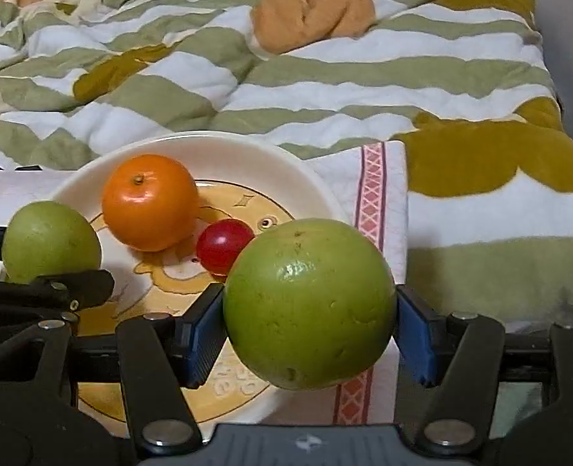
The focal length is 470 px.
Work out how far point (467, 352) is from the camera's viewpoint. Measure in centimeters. about 8 cm
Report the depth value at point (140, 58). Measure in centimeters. about 73 cm
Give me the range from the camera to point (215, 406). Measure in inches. about 9 in
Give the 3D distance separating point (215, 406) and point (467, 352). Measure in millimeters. about 165 mm
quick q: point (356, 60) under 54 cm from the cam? no
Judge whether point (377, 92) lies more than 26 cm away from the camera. yes
